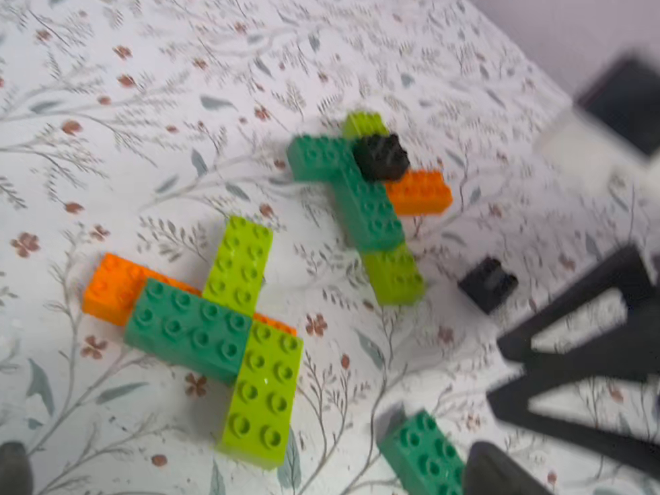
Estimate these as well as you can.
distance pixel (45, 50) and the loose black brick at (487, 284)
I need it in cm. It comes to 41.2 cm.
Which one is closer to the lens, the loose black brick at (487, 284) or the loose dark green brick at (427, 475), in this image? The loose dark green brick sits closer.
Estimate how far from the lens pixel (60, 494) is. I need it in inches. Approximately 8.2 in.
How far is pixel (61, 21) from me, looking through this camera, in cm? Maybe 37.2 cm.
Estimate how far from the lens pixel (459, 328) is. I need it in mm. It's 368 mm away.
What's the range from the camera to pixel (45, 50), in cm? Close to 34.6 cm.
